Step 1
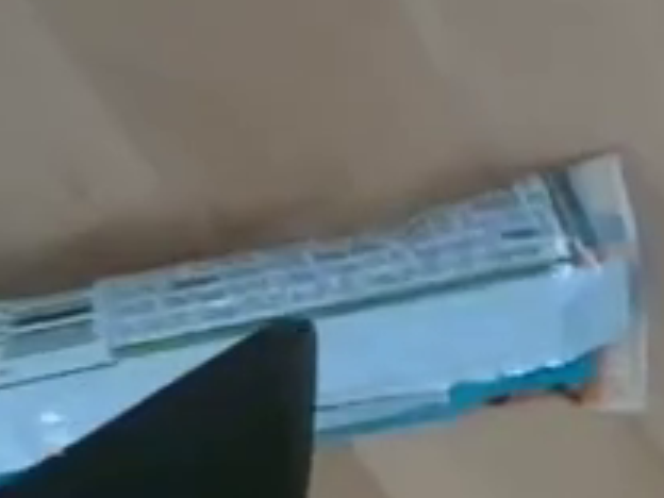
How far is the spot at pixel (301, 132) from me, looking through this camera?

6.6 inches.

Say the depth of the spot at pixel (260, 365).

3.6 inches.

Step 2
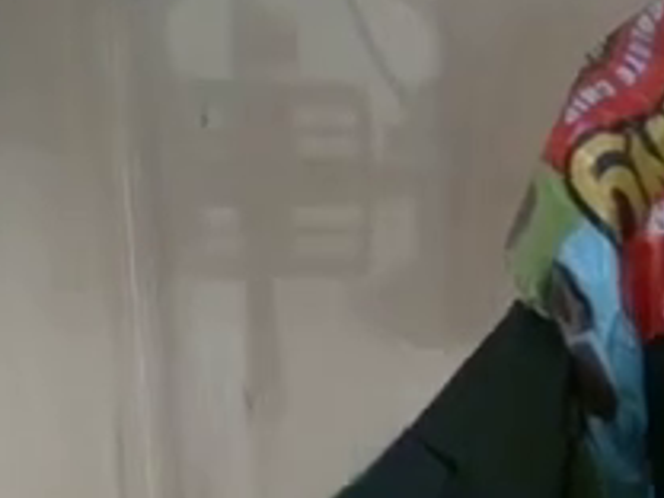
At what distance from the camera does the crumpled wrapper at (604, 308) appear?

3.5 inches.

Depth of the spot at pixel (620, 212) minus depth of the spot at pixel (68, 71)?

-3.0 inches.

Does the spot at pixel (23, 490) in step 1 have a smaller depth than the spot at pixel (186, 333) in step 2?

Yes.

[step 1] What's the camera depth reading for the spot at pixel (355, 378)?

6.4 inches.

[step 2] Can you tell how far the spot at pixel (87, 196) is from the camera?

6.7 inches.

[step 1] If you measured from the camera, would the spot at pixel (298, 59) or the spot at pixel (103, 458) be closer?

The spot at pixel (103, 458).

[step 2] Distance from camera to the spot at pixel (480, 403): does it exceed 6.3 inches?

No.

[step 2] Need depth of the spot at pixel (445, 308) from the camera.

6.4 inches.

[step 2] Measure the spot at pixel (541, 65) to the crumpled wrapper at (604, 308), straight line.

2.9 inches.

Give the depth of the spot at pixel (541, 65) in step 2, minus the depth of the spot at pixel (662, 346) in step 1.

-1.2 inches.

